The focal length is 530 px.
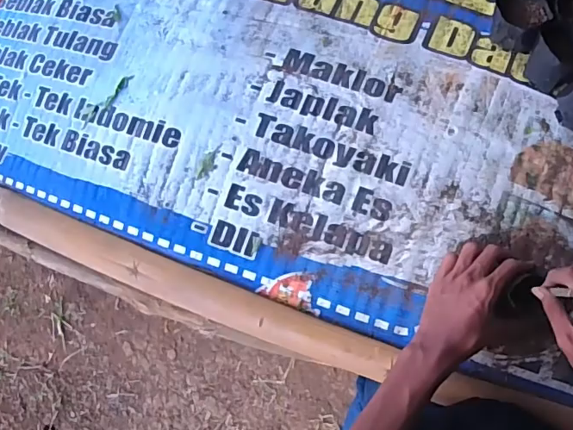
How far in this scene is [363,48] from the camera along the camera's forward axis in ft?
2.053

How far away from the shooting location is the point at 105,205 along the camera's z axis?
659 millimetres

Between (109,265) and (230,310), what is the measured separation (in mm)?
172

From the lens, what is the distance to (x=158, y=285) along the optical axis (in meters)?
0.638

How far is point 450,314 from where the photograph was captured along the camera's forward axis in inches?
19.78

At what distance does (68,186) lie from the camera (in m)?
0.674

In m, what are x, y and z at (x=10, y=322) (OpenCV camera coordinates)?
(-0.945, 0.302, 1.569)

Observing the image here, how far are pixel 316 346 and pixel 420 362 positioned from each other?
140mm

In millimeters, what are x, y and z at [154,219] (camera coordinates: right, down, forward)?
(-166, 1, 644)

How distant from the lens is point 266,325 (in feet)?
1.971

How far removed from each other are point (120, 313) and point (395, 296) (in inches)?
44.01

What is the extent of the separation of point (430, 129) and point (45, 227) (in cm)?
51.5

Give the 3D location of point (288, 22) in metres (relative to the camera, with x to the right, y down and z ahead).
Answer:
(-0.010, -0.244, 0.647)

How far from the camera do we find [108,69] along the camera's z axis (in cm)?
68.9

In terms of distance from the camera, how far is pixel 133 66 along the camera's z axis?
0.681 m

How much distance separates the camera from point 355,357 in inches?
22.58
